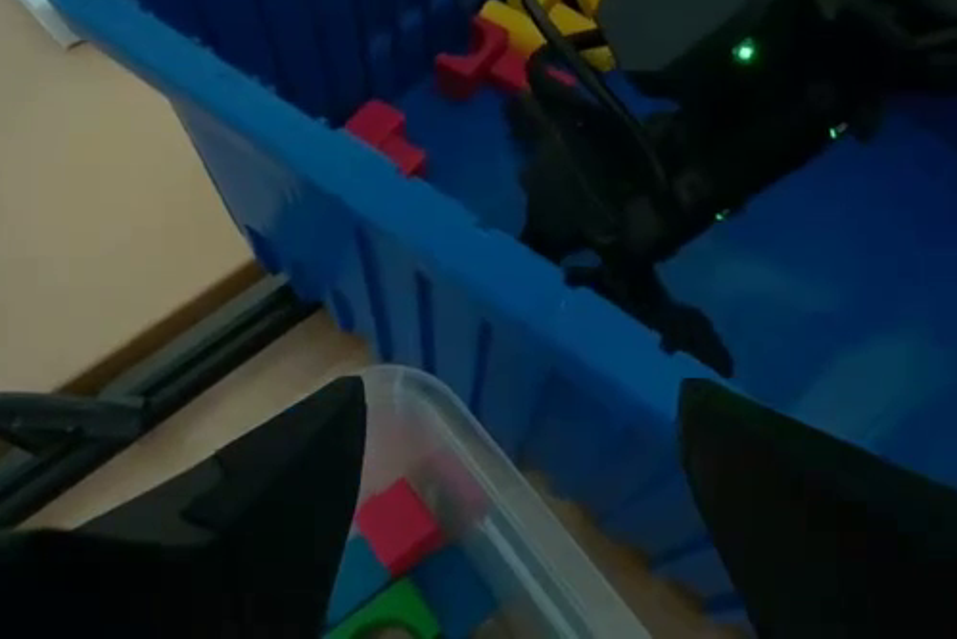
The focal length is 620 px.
<question>Wider than 6.9 cm? I mean the flat-faced red plastic block @ 397,524.</question>
<answer>No</answer>
